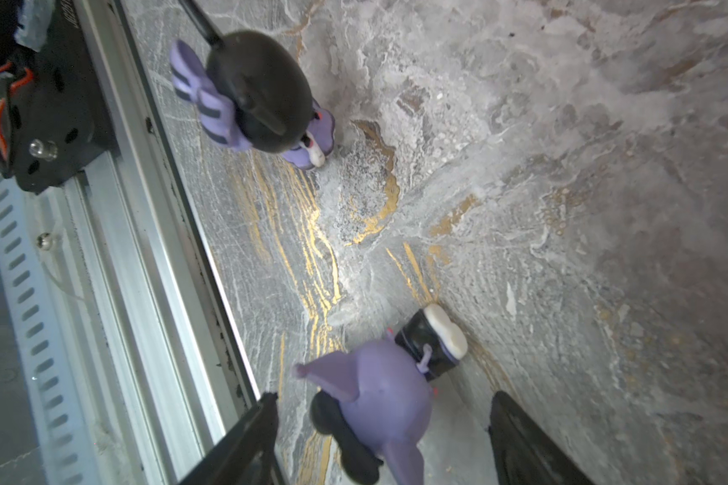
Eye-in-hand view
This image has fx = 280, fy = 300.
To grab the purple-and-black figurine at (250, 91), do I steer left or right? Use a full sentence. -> With the gripper as reference, the purple-and-black figurine at (250, 91) sits to the left.
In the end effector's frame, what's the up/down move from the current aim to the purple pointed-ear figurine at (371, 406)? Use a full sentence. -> In the tool frame, the up-or-down offset from the tool line to the purple pointed-ear figurine at (371, 406) is 0.009 metres up.
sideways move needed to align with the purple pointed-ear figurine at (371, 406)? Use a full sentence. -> In the left-right direction, the purple pointed-ear figurine at (371, 406) is displaced from the claw by 0.005 metres left.
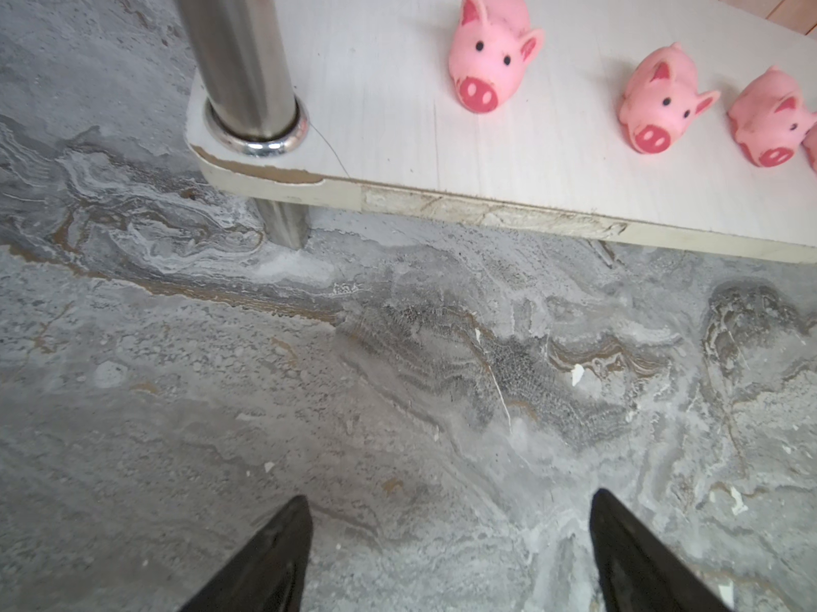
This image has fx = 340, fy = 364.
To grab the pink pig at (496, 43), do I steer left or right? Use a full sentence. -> With the gripper as reference, the pink pig at (496, 43) sits to the right.
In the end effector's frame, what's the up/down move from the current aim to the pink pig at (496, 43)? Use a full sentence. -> In the tool frame, the up-or-down offset from the tool line to the pink pig at (496, 43) is 0.114 metres up.
